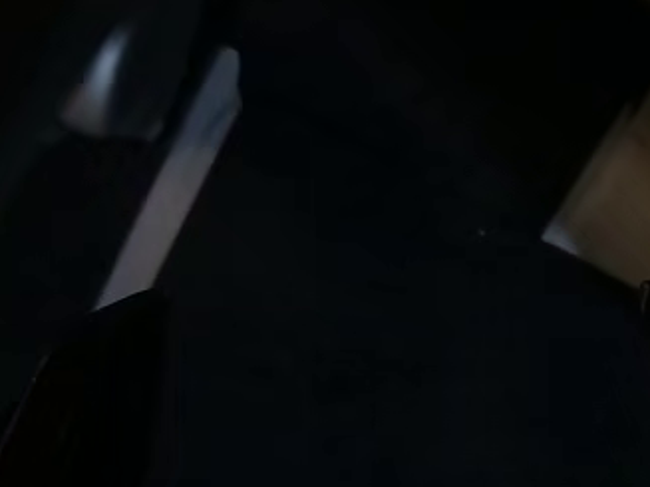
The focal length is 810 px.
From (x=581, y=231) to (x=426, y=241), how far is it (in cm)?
12.9

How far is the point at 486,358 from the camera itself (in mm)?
676

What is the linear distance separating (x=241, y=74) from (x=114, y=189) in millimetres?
129

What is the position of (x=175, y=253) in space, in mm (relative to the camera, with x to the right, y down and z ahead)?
(-115, 6, 622)

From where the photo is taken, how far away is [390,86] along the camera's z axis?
59.0 cm

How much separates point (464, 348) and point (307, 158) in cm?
21.0

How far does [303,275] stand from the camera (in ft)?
2.08

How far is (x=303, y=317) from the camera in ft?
2.12

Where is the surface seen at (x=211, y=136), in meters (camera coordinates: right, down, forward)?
(-0.085, -0.081, 0.595)

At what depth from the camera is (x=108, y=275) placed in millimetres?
622

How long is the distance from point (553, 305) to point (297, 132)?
10.18 inches

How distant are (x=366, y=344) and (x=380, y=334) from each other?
0.01 m

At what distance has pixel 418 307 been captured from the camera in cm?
65.4

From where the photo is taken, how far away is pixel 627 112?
2.010 feet

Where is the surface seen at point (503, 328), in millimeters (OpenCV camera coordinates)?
(148, 69, 668)

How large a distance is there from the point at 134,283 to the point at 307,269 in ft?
0.44

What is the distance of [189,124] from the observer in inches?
23.22

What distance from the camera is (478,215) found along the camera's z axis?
2.076ft
